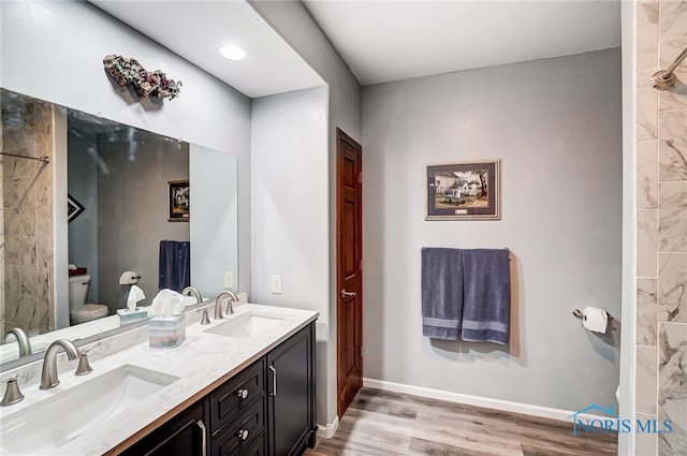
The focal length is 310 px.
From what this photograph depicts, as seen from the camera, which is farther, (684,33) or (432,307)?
(432,307)

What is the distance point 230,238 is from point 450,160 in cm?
175

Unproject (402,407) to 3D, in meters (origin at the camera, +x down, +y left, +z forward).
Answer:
(1.39, -0.45, 2.36)

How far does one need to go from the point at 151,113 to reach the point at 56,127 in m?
0.43

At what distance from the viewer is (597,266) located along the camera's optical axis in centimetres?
211

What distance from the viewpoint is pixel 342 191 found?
7.17 ft

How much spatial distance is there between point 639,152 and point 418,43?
4.68 ft

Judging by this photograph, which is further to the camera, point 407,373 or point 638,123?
point 407,373

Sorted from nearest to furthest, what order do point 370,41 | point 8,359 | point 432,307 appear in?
point 8,359
point 370,41
point 432,307

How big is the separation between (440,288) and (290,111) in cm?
171

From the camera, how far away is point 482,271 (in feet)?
7.50

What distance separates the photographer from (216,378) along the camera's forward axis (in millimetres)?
1133

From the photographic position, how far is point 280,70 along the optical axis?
1807 millimetres

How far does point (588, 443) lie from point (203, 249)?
9.04 ft

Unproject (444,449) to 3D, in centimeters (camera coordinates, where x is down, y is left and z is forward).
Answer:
(139, -64, 192)

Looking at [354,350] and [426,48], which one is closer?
[426,48]

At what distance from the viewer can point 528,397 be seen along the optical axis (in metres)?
2.27

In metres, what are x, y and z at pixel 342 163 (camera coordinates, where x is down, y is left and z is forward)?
(-0.47, 0.00, 2.23)

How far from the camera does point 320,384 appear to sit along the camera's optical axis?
6.68 feet

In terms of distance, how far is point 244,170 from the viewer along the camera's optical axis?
7.06 ft

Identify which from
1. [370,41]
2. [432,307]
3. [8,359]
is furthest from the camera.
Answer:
[432,307]

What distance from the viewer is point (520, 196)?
227 cm

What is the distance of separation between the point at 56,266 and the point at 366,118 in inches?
89.2
